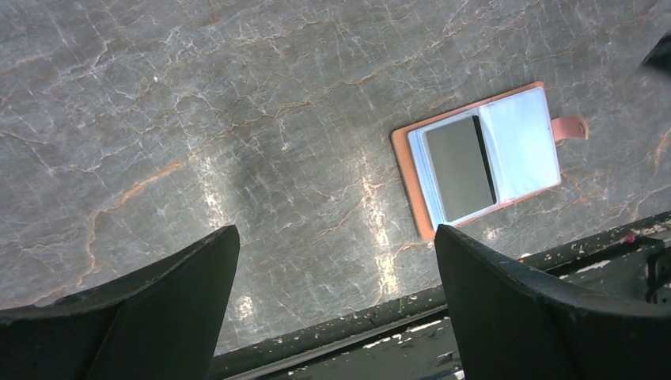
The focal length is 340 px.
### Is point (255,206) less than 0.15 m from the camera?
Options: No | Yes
No

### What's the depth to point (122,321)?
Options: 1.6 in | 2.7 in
2.7 in

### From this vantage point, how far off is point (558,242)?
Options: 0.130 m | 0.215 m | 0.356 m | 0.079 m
0.356 m

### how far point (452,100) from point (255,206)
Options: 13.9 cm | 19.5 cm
19.5 cm

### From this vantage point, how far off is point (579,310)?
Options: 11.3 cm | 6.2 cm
6.2 cm

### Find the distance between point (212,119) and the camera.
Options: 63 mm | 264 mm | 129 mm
264 mm

